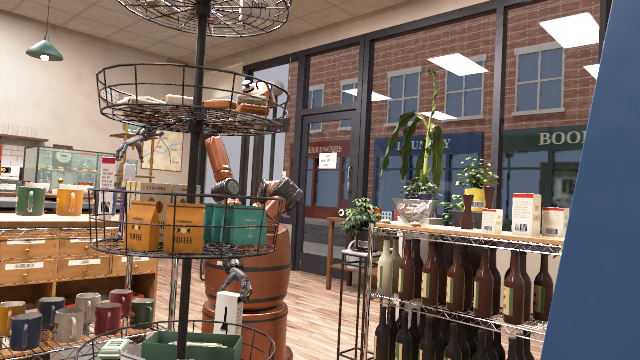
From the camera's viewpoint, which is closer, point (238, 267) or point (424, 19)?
point (238, 267)

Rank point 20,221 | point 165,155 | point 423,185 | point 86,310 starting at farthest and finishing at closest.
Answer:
point 165,155
point 423,185
point 86,310
point 20,221

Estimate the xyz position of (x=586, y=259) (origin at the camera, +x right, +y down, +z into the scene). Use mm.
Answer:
(166, 50, 280)

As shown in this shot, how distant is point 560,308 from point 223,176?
2.021 metres

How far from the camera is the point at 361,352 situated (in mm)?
2572

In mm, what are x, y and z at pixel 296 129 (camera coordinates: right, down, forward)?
(-327, -703, 6248)

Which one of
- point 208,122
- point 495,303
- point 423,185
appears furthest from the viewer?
point 423,185

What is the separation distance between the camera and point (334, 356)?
2.875 meters

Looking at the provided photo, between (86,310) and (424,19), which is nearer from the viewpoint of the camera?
(86,310)

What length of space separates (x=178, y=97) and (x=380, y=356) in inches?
62.46

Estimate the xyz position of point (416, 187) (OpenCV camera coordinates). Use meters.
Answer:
(0.536, 0.042, 2.492)

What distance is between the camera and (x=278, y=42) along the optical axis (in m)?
6.612

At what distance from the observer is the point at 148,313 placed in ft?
5.134

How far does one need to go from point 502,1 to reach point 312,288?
3.535m

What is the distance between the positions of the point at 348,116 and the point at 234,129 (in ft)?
14.684

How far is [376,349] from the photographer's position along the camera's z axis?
2.195 m

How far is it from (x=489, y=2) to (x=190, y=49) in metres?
4.737

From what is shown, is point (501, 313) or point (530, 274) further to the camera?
point (530, 274)

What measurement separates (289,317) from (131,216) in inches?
114.84

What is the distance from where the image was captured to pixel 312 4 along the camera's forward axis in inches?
210.31

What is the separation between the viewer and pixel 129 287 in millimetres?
1826

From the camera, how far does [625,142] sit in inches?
10.61

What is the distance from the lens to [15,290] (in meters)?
2.578
